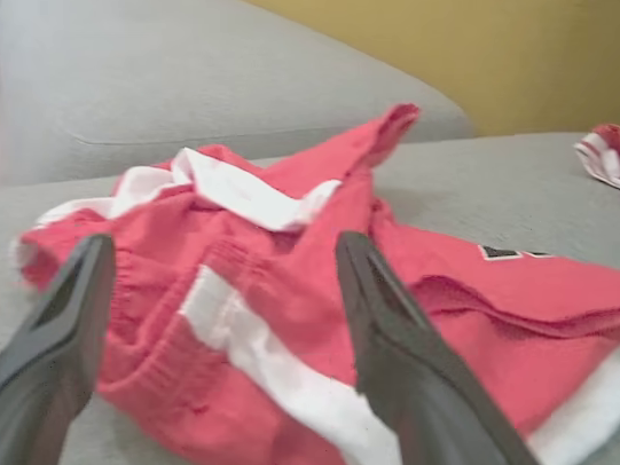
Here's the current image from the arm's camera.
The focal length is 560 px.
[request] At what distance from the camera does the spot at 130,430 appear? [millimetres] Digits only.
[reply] 187
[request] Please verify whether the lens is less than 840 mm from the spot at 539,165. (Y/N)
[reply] Y.
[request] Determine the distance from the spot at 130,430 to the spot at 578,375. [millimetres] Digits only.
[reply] 172
